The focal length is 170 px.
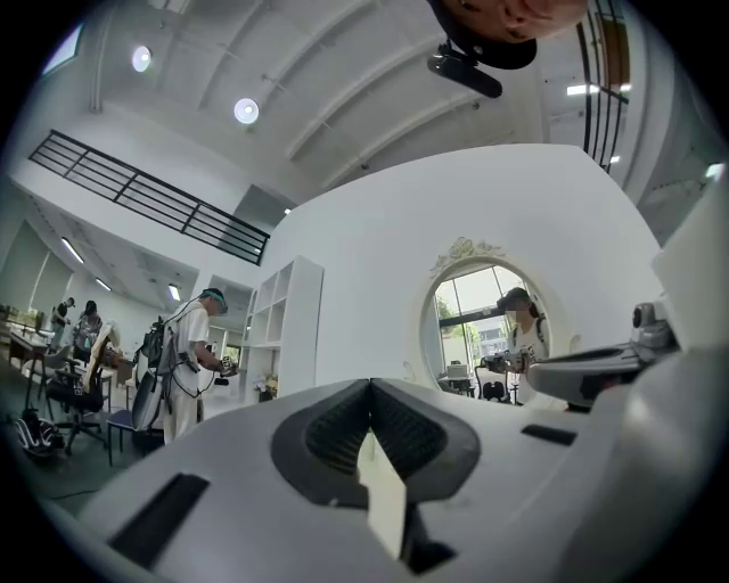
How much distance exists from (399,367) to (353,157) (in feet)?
15.49

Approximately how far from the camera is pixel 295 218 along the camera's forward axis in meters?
2.31

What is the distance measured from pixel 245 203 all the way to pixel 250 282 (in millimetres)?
2074

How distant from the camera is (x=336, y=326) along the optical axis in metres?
1.02

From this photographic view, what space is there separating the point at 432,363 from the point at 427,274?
359 millimetres

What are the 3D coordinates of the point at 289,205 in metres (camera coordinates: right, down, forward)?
(-1.879, -2.164, 3.792)

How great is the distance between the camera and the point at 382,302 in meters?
0.86

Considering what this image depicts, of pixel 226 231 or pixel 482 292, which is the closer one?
pixel 482 292

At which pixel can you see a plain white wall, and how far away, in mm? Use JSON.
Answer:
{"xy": [376, 251], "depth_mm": 1004}

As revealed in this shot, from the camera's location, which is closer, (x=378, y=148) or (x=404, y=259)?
(x=404, y=259)

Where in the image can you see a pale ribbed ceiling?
(343, 80)

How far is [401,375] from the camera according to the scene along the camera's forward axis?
67.6cm

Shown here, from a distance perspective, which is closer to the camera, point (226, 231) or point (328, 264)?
point (328, 264)

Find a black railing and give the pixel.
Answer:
[148,198]

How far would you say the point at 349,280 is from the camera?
3.531 ft

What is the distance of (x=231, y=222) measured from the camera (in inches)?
106.02

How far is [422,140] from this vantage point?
121.72 inches

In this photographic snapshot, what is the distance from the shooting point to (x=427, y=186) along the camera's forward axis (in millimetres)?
904

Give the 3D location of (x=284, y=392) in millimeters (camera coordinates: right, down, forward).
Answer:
(-456, 562, 829)

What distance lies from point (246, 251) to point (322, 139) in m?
3.10
